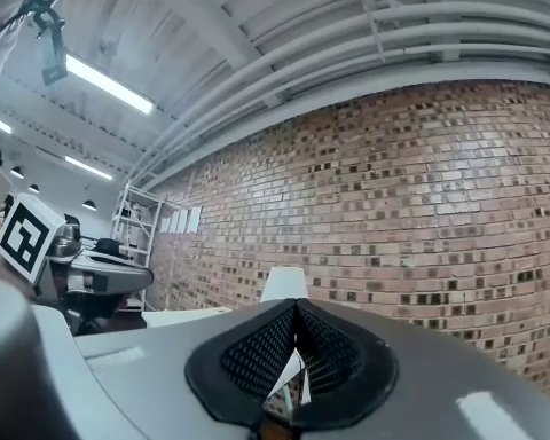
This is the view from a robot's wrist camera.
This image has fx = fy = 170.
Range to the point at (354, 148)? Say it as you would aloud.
ninety-seven centimetres
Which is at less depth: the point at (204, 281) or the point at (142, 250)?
the point at (204, 281)
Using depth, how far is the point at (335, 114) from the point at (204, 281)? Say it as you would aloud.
one hundred seventy-five centimetres
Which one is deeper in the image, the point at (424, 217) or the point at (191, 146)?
the point at (191, 146)
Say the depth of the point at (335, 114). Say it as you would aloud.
one hundred thirteen centimetres
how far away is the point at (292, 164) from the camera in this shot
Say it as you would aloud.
one hundred twenty-two centimetres
